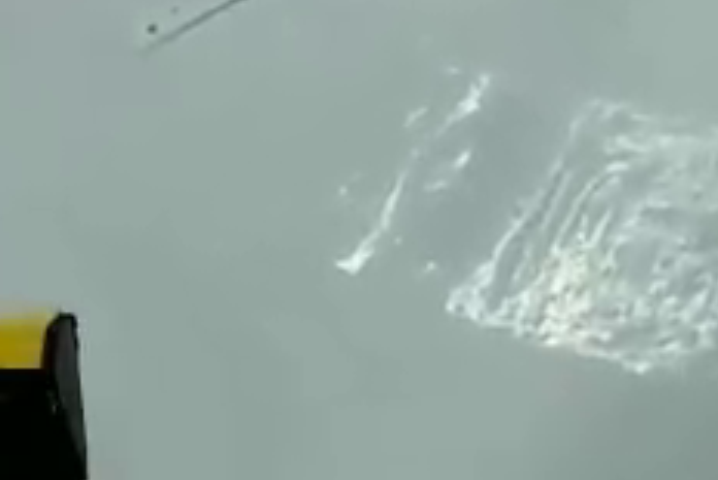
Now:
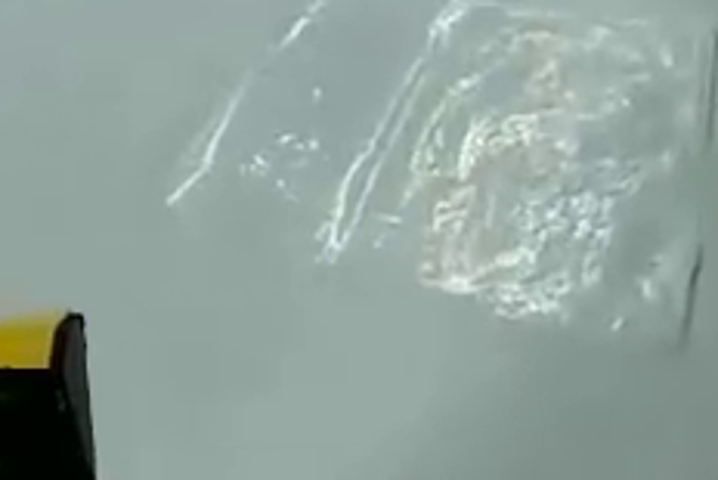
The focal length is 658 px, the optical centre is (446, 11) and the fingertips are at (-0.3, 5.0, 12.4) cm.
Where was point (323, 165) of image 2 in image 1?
[466, 238]
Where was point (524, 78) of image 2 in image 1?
[654, 175]
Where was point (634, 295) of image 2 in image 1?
out of view
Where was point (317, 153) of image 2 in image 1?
[459, 227]
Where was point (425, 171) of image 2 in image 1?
[564, 251]
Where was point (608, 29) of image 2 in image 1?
out of view
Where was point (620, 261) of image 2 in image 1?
out of view
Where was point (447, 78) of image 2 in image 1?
[588, 171]
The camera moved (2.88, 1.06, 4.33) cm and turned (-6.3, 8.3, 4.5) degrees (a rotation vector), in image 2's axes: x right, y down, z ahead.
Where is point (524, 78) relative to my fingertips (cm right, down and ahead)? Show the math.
Same point in image 1: (654, 175)
Lens distortion: too large to triangulate
Depth by eye ≈ 30.5 cm
Right of the camera = (x - centre x) × depth / focal length = (524 - 446) × 30.5 / 658 = 3.6 cm
Down from the camera = (y - centre y) × depth / focal length = (78 - 11) × 30.5 / 658 = 3.1 cm
Offset = (right, down, depth) - fingertips = (3.6, 3.1, 30.5) - (-0.3, 5.0, 12.4) = (3.9, -1.9, 18.1) cm
Between the fingers? no
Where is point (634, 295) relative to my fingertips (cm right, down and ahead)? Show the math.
Same point in image 1: out of view, so can't triangulate
Depth by eye ≈ 21.0 cm
Right of the camera ≈ 6.6 cm
Down from the camera ≈ 10.0 cm
Offset = (right, down, depth) - fingertips = (6.6, 10.0, 21.0) - (-0.3, 5.0, 12.4) = (6.9, 5.0, 8.6) cm
Between the fingers? no
